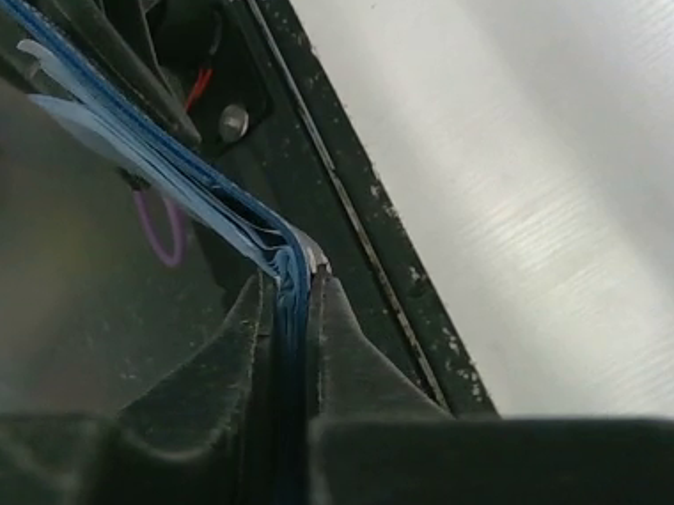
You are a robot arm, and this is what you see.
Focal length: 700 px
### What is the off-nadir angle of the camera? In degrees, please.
37 deg.

